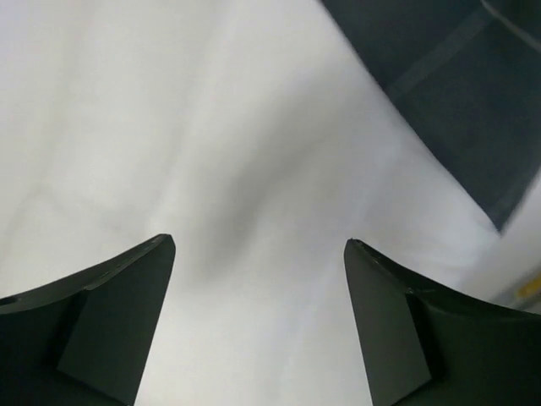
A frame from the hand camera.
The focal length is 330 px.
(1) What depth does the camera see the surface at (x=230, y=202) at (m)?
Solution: 0.224 m
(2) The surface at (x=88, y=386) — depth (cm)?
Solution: 8.4 cm
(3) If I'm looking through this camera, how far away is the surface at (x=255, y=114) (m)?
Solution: 0.210 m
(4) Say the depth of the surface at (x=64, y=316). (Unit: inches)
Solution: 2.9 in
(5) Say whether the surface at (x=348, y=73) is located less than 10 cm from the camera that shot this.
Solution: No
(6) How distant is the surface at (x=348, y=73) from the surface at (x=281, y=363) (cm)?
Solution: 21.7 cm
